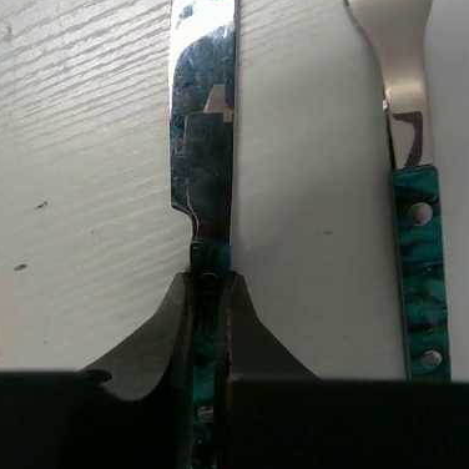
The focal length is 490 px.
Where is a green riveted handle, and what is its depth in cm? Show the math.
Pixel: (414, 185)
Endpoints: (399, 276), (443, 273)
Apparent span = sqrt((443 - 399)^2 + (276 - 273)^2) = 44 px
True span ≈ 1.2 cm
Depth = focal length * true span / apparent span = 490 * 1.2 / 44 = 13.4 cm
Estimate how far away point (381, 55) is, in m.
0.126
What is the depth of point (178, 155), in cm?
13.8
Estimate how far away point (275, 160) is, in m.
0.137
